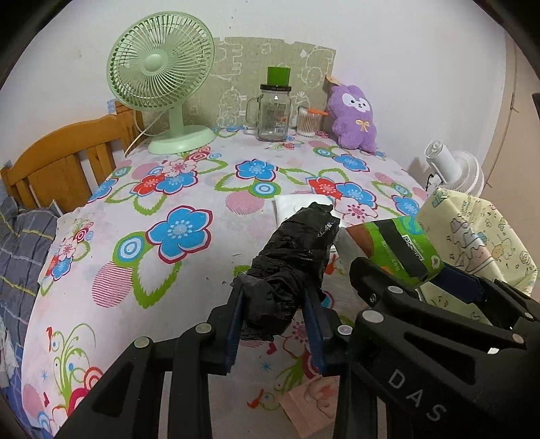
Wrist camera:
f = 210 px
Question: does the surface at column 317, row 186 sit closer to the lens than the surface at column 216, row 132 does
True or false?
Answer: true

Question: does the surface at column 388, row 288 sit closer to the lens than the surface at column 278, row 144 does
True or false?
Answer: true

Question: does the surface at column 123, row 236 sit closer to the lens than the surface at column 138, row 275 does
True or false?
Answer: false

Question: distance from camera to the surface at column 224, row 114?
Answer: 0.515 m

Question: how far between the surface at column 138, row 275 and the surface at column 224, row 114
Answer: 0.513 m

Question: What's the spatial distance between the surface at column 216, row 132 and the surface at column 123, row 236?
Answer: 0.405 m

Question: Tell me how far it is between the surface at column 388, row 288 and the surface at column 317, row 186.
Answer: 0.267 m

